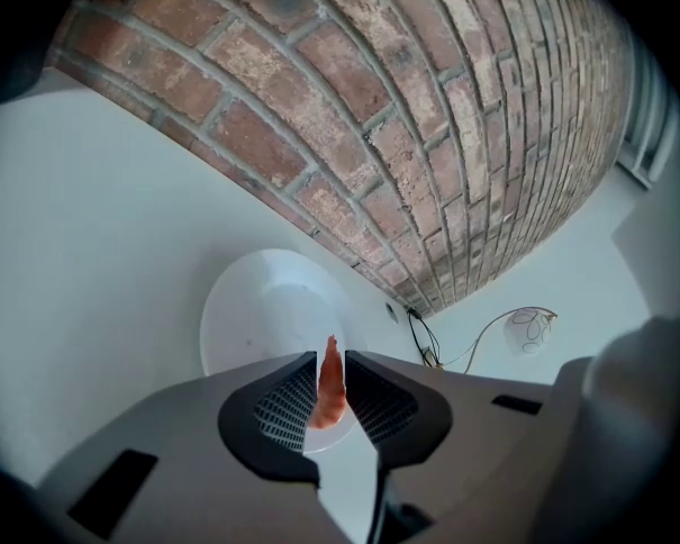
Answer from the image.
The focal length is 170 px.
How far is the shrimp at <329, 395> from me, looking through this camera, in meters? 0.098 meters
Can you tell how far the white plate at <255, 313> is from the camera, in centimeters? 11.9 centimeters
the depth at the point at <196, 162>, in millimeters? 120 millimeters
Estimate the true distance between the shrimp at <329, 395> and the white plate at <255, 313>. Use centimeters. 7.9 centimeters
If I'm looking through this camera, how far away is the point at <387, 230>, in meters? 0.279 meters
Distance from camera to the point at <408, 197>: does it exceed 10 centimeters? Yes
